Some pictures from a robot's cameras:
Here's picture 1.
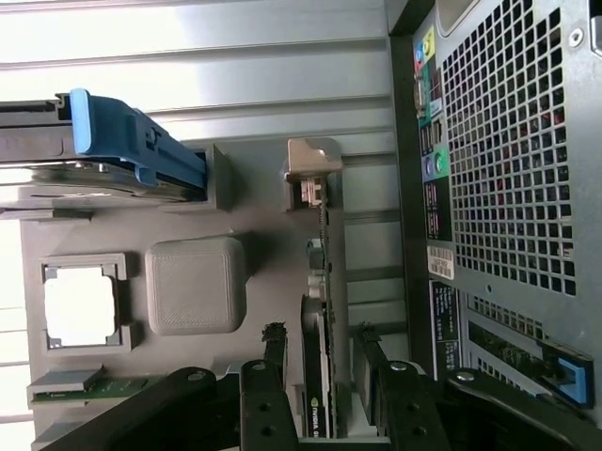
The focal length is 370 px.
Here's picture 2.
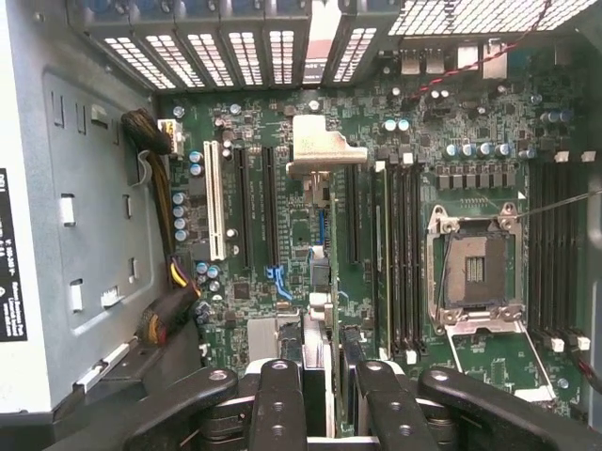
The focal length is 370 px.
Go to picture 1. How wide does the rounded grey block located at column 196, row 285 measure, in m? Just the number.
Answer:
0.030
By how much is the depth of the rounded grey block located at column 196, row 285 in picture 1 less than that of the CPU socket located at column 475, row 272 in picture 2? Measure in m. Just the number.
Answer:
0.177
